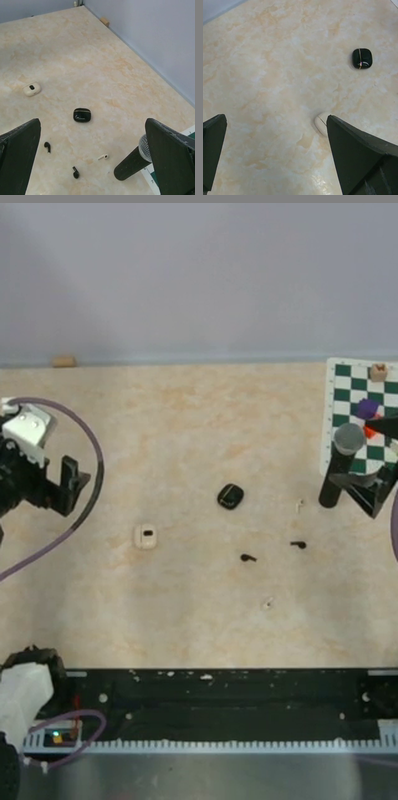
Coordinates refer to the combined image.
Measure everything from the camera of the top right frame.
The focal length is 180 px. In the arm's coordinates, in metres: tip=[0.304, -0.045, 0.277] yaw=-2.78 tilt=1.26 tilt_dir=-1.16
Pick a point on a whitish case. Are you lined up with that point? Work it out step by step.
Whitish case: at (321, 122)
Going straight down, the gripper lands at: (294, 150)
Gap right in the picture ~ 0.061 m
Gap up in the picture ~ 0.056 m
Picture right, in the arm's axes = (cos(yaw), sin(yaw)) = (cos(-2.78), sin(-2.78)) = (-0.935, -0.354)
Picture up, in the arm's axes = (-sin(yaw), cos(yaw)) = (0.354, -0.935)
Move = gap right * picture right + gap up * picture up = 0.061 * (-0.935, -0.354) + 0.056 * (0.354, -0.935) = (-0.037, -0.074) m
Target = tip + move = (0.304, -0.045) + (-0.037, -0.074) = (0.267, -0.119) m
Length of the move = sqrt((-0.037)**2 + (-0.074)**2) = 0.083 m
Lined up (within 0.02 m)? 0.083 >= 0.02, so no
